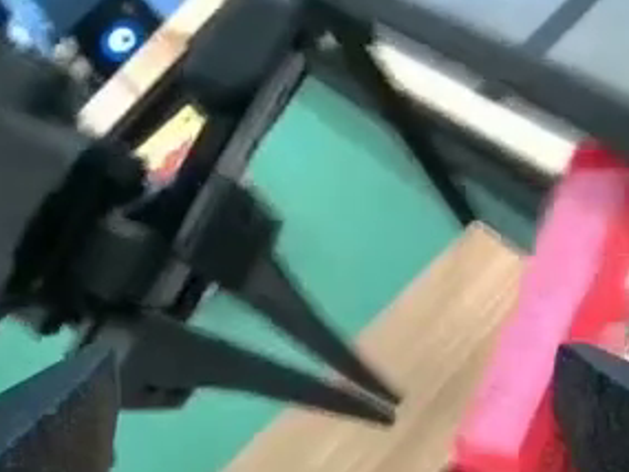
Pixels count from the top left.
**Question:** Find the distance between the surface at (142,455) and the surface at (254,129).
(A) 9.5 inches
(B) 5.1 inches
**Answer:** (A)

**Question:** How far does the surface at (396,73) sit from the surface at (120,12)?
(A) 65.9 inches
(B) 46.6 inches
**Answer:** (A)

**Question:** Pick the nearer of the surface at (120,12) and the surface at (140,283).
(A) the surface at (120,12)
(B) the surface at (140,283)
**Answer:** (B)

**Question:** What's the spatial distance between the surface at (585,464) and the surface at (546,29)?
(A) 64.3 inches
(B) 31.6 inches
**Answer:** (A)

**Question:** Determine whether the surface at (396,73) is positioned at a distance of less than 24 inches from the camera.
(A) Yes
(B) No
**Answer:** (A)

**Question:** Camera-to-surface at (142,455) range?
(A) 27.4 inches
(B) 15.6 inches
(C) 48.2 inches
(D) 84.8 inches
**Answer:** (B)

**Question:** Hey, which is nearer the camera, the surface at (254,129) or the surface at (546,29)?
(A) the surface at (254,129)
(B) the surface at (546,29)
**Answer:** (A)

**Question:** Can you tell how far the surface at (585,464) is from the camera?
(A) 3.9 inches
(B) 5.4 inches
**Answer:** (A)

